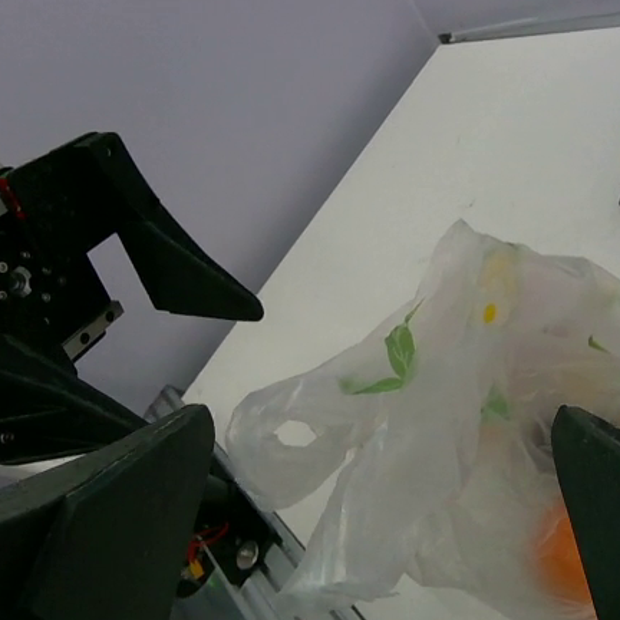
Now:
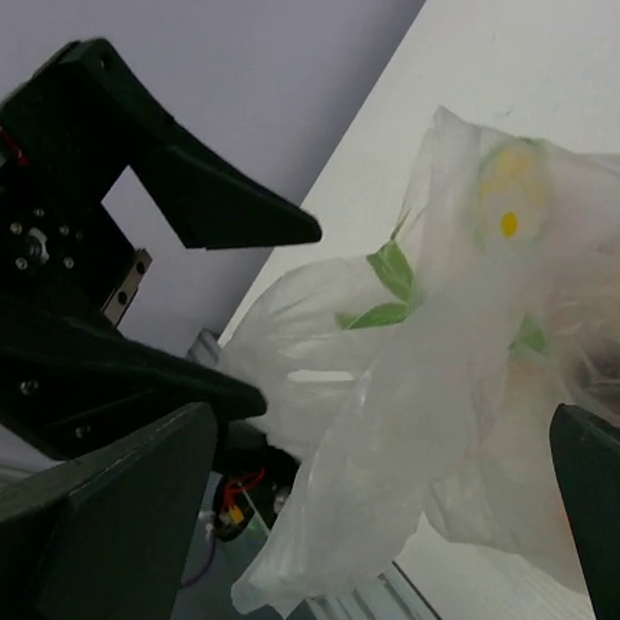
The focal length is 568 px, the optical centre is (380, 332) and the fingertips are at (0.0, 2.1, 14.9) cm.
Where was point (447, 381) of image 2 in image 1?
[436, 431]
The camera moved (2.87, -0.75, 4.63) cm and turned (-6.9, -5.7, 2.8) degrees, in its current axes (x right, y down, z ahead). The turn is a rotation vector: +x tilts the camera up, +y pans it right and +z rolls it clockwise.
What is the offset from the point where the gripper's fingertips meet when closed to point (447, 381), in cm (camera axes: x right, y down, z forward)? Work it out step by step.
Same point in image 1: (436, 431)
Lens distortion: small
Corrected for the turn = (436, 431) rotated by (6.9, 5.7, -2.8) degrees = (496, 358)
Disparity in x = 496 - 447 = 49 px
Pixels from centre = 496 - 380 = 116 px
Depth = (focal length × move right - pixels from centre × move ahead) / disparity = (568 × 2.87 - 116 × 4.63) / 49 = (1630.16 - 537.08) / 49 = 1093.08 / 49 = 22.3 cm
Right of the camera = (x - centre x) × depth / focal length = (447 - 380) × 22.3 / 568 = 2.6 cm
Down from the camera = (y - centre y) × depth / focal length = (381 - 332) × 22.3 / 568 = 1.9 cm
From the fingertips = (right, down, depth) - fingertips = (2.6, 1.9, 22.3) - (0.0, 2.1, 14.9) = (2.6, -0.2, 7.4) cm
Would closing now pinch that exact spot? no
